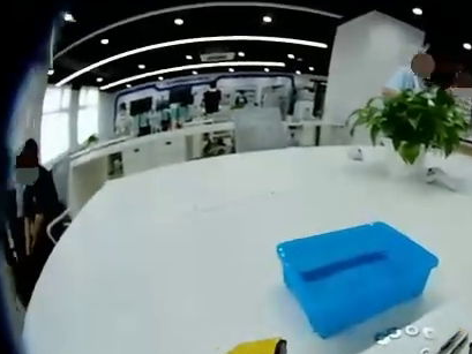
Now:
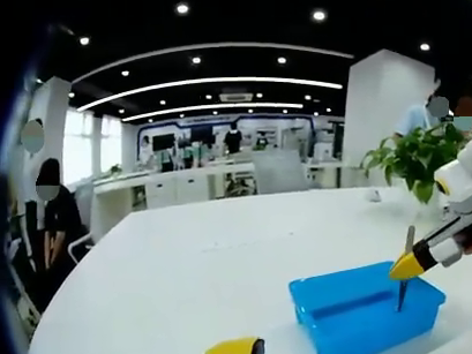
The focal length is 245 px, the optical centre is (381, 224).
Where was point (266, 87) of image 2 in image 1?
[248, 45]
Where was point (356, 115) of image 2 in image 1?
[339, 75]
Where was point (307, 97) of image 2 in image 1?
[290, 56]
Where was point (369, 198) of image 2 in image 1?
[353, 157]
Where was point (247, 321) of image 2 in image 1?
[233, 287]
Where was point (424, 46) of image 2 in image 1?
[416, 10]
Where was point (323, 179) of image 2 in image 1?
[302, 137]
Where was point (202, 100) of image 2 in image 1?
[182, 61]
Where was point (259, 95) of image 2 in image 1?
[240, 54]
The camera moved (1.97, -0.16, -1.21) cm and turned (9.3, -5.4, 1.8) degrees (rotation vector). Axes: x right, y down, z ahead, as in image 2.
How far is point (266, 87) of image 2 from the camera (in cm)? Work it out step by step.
Match in image 1: (248, 45)
Lens distortion: too large to triangulate
Depth ≈ 401.7 cm
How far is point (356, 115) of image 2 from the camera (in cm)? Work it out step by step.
Match in image 1: (339, 75)
Lens distortion: too large to triangulate
Depth ≈ 313.6 cm
